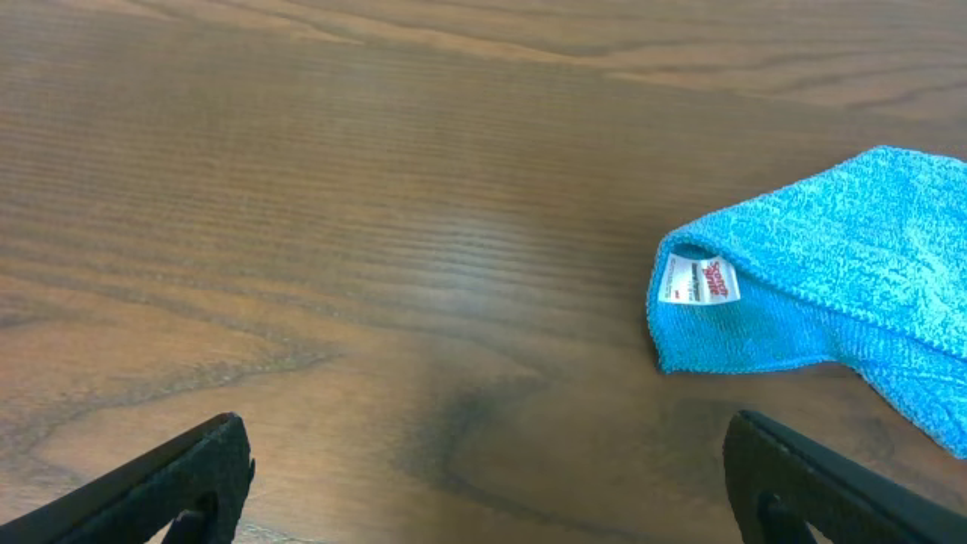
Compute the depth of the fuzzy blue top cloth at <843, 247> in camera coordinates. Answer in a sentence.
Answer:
The estimated depth of the fuzzy blue top cloth at <843, 247> from the camera is 7.8 inches.
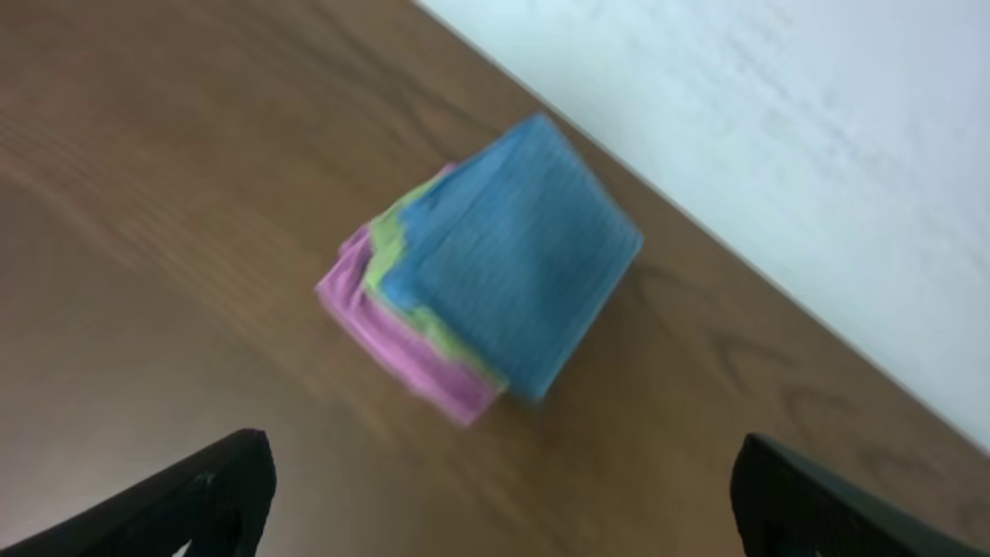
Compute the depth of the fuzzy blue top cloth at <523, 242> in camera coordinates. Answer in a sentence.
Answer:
The estimated depth of the fuzzy blue top cloth at <523, 242> from the camera is 12.3 inches.
